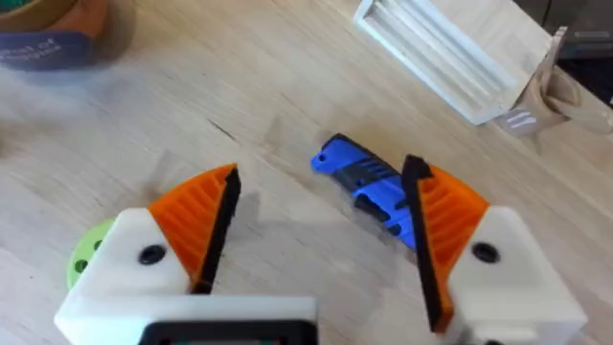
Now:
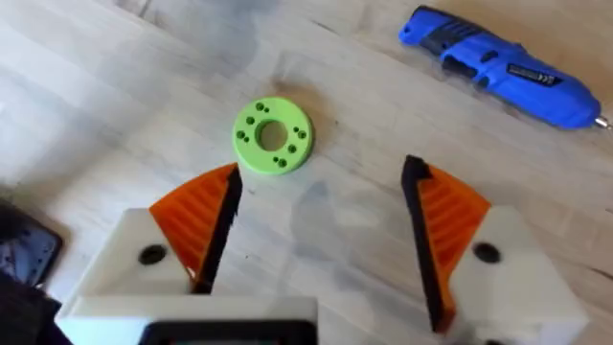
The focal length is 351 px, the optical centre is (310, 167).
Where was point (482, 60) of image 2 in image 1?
[396, 207]
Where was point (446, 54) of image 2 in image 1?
[360, 192]
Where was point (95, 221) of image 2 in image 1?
out of view
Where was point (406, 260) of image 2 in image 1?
out of view
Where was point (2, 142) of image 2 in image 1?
out of view
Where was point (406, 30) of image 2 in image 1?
[321, 157]
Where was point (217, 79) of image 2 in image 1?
[63, 174]
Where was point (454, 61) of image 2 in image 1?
[367, 202]
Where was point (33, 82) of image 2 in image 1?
out of view
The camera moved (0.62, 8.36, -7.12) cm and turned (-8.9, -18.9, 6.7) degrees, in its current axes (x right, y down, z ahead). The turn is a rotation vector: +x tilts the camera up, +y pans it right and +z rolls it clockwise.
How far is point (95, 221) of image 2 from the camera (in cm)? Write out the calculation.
In image 1: out of view, so can't triangulate
Depth ≈ 44.3 cm
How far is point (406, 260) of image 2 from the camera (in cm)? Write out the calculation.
In image 1: out of view, so can't triangulate
Depth ≈ 38.5 cm
